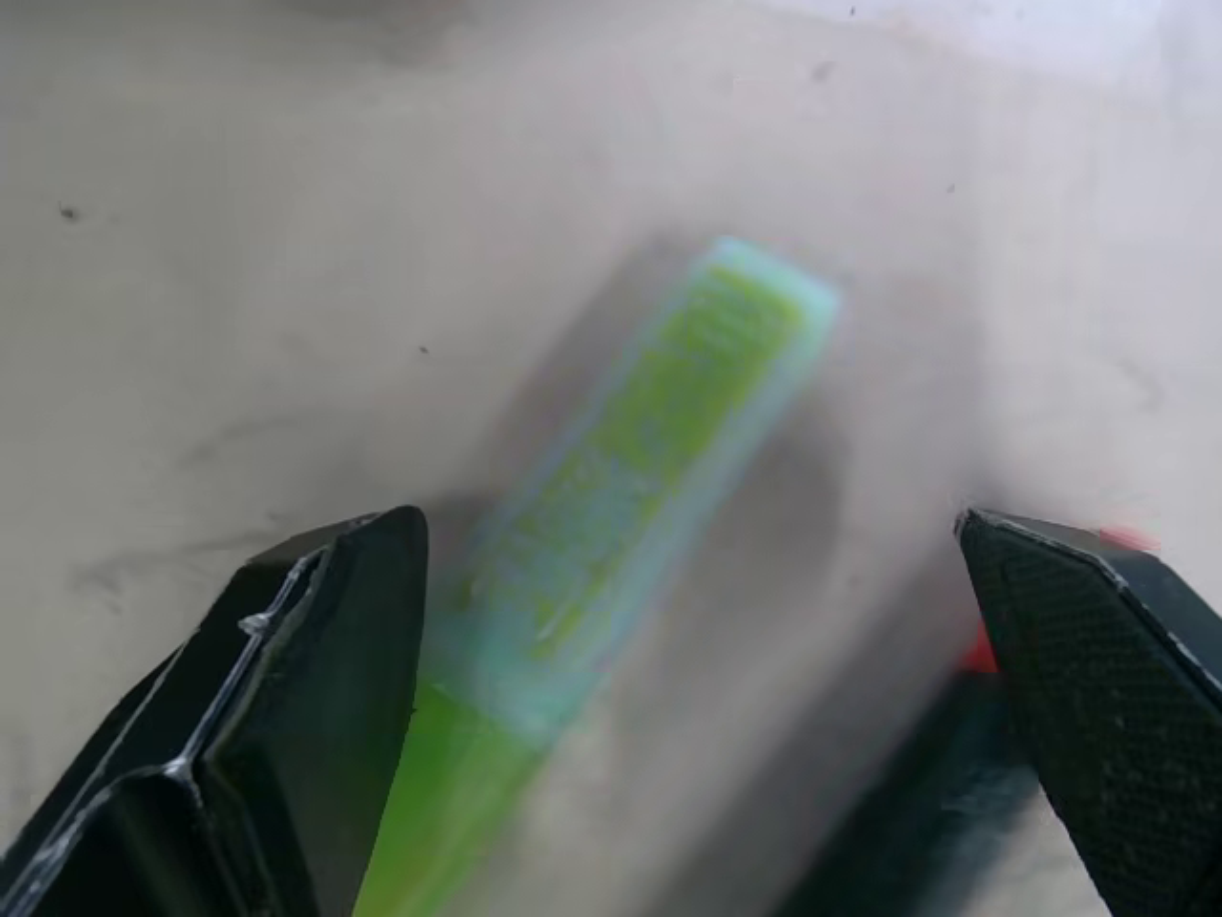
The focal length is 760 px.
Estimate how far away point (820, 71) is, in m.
0.14
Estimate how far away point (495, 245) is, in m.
0.12
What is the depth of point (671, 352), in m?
0.11
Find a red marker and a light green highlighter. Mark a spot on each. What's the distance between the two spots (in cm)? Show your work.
Red marker: at (936, 782), depth ~ 9.8 cm
Light green highlighter: at (640, 470), depth ~ 10.3 cm
Offset across the image ~ 5.6 cm
Depth offset = 10.3 - 9.8 = 0.5 cm
Total distance = sqrt(offset across the image**2 + depth offset**2) = sqrt(5.6**2 + 0.5**2) = 5.6 cm
